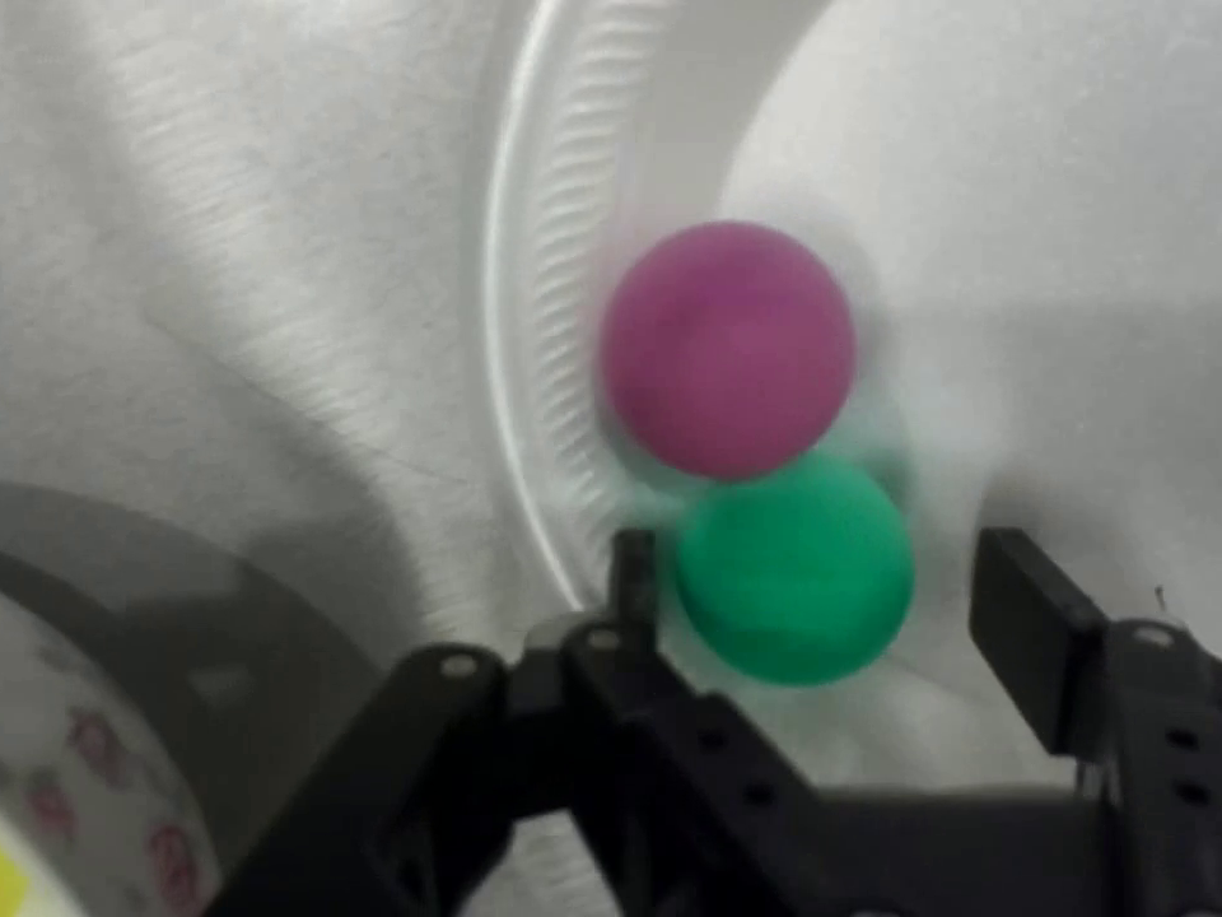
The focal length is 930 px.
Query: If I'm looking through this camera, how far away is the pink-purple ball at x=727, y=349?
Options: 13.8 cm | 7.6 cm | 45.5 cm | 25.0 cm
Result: 13.8 cm
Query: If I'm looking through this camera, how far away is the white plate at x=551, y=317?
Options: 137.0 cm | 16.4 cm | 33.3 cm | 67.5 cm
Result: 16.4 cm
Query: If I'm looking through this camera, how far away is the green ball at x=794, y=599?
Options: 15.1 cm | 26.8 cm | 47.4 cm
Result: 15.1 cm
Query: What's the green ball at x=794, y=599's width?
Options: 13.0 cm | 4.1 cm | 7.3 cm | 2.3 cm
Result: 4.1 cm
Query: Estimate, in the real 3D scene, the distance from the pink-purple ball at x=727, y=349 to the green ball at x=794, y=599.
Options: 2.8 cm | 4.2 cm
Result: 4.2 cm
